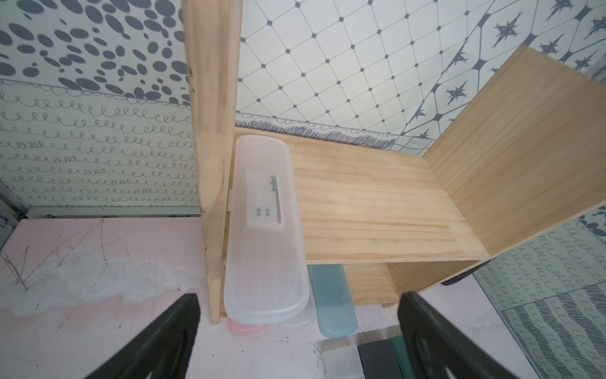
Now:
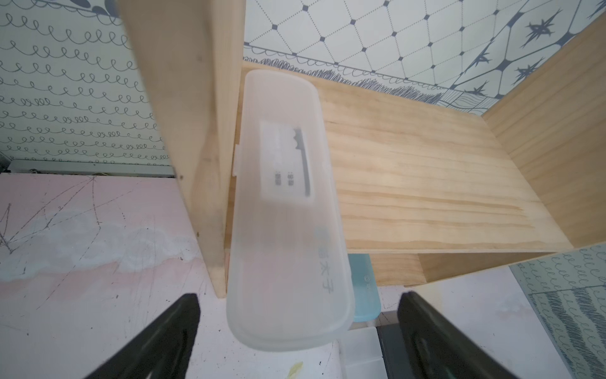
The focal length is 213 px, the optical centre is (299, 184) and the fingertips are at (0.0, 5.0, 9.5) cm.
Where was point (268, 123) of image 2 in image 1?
[252, 173]
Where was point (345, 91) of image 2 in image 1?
[311, 145]
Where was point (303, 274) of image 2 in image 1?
[273, 274]
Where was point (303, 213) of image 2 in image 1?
[276, 235]
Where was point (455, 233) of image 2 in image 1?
[392, 247]
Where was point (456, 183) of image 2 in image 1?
[396, 210]
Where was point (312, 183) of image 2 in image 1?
[282, 213]
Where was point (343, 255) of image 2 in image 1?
[302, 263]
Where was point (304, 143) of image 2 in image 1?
[277, 186]
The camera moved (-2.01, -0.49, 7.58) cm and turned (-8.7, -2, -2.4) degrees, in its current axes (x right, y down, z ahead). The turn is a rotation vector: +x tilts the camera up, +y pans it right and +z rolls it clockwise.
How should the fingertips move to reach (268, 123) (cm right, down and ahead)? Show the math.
Same point in image 1: (252, 173)
Lens distortion: small, but non-square pixels can throw off triangulation
Depth by eye ~ 17.7 cm
Right of the camera ~ -2.5 cm
Down from the camera ~ -4.7 cm
Offset = (right, down, depth) - fingertips = (-2.5, -4.7, 17.7) - (0.0, 5.0, 9.5) = (-2.5, -9.7, 8.2) cm
If I closed now, would that point be between the fingertips? no
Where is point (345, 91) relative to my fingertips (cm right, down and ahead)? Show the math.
Same point in image 1: (311, 145)
Lens distortion: small
With the camera's turn undone = (311, 145) rotated by (8.7, 2, 2.4) degrees = (322, 111)
Shift in x = 322 - 345 = -23 px
Pixels from centre = 322 - 299 = 23 px
Depth = (focal length * move right - pixels from centre * move ahead) / shift = (213 * (-2.01) - 23 * 7.58) / (-23) = (-428.13 - 174.34) / (-23) = -602.47 / (-23) = 26.2 cm
Right of the camera ~ 5.7 cm
Down from the camera ~ -10.7 cm
Offset = (right, down, depth) - fingertips = (5.7, -10.7, 26.2) - (0.0, 5.0, 9.5) = (5.7, -15.7, 16.7) cm
If I closed now, would that point be between the fingertips? no
